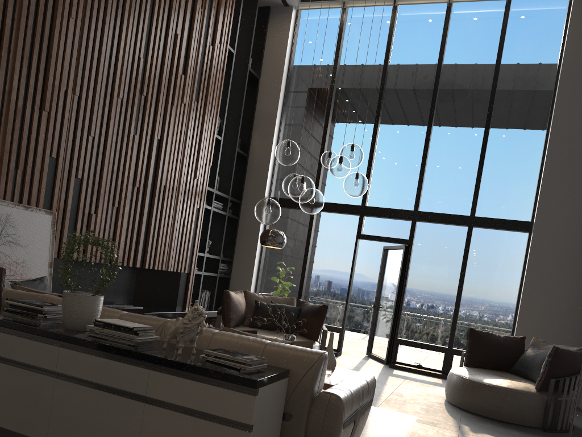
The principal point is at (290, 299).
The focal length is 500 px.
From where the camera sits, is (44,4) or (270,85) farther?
(270,85)

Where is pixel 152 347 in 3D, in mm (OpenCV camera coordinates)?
(-721, 252, 2591)

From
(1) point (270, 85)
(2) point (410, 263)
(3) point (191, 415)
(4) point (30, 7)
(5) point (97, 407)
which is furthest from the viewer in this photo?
(1) point (270, 85)

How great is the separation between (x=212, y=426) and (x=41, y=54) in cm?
400

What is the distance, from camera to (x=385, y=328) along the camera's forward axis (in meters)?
8.42

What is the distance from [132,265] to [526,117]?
6091mm

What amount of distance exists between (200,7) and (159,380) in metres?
5.94

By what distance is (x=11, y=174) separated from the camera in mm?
4375

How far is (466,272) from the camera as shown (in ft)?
25.3

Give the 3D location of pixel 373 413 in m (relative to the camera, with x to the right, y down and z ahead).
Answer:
(0.78, 1.08, 4.73)

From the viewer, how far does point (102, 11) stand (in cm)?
501

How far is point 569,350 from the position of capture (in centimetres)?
522

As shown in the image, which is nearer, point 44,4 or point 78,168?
point 44,4

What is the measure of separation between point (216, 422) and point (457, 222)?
6.37m

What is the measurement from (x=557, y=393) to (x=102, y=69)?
576 centimetres

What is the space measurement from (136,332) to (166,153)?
4368 millimetres

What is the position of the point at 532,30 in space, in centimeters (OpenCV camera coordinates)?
(362, -402, 744)

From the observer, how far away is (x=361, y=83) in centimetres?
834

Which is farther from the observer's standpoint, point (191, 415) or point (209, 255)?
point (209, 255)

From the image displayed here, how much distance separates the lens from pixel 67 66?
474 cm

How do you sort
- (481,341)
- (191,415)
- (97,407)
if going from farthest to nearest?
(481,341)
(97,407)
(191,415)

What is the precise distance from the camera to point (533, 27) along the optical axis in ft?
24.4

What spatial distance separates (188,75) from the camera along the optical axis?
21.2 ft
